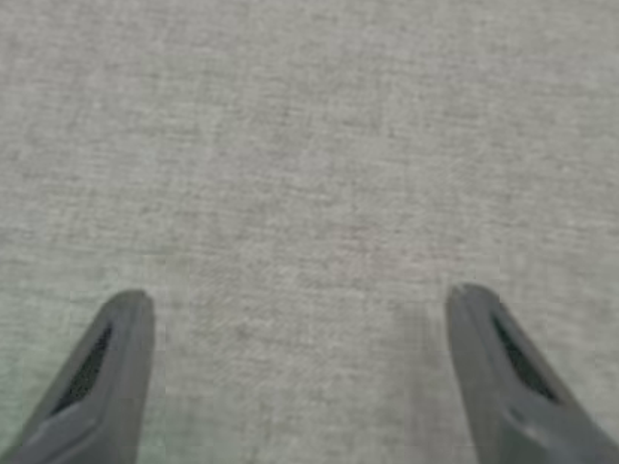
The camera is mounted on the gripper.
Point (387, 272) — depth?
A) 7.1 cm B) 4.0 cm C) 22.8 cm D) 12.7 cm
D

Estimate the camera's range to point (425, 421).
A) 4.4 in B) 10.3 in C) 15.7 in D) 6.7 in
A

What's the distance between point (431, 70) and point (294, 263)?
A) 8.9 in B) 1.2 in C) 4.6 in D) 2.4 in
D

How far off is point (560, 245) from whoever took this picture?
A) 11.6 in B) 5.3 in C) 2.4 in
B

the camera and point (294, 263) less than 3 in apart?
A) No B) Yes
A

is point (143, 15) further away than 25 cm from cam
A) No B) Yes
A

